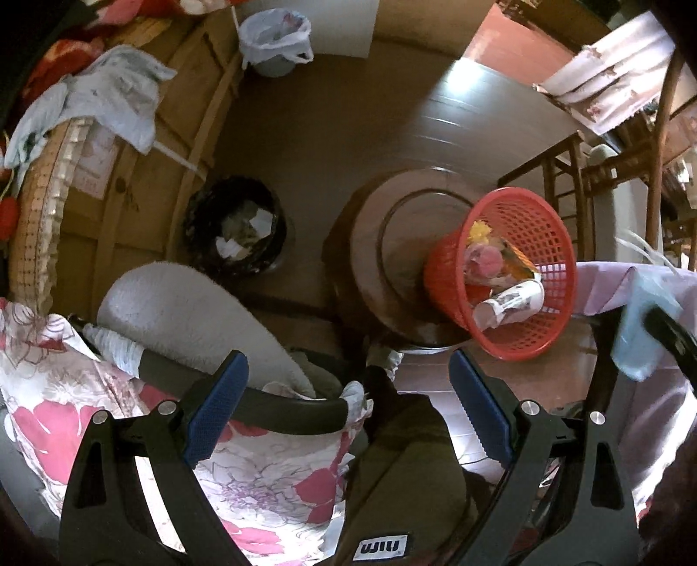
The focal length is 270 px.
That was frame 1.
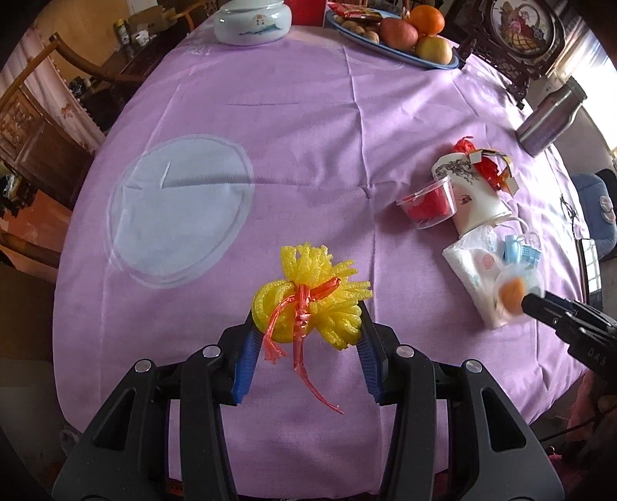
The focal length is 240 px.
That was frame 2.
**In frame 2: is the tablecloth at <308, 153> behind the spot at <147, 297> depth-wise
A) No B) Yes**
B

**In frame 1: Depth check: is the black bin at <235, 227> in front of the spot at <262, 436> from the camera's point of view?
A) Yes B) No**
B

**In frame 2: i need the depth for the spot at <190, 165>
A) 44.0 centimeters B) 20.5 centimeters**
B

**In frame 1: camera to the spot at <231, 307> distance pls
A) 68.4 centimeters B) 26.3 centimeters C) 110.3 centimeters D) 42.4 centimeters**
B

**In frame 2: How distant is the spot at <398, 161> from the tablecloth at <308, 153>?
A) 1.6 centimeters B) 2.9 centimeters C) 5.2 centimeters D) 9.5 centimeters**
D

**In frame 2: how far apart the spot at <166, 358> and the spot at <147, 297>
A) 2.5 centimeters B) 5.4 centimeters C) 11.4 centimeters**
B

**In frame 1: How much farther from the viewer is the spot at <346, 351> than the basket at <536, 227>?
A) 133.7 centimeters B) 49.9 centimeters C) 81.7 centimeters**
B

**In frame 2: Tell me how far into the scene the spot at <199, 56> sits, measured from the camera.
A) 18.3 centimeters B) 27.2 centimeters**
B

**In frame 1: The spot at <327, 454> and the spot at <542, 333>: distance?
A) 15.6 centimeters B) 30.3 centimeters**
B

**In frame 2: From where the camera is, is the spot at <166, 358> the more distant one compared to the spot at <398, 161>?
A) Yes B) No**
B

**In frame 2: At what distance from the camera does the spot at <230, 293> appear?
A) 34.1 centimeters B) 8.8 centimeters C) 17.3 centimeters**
C

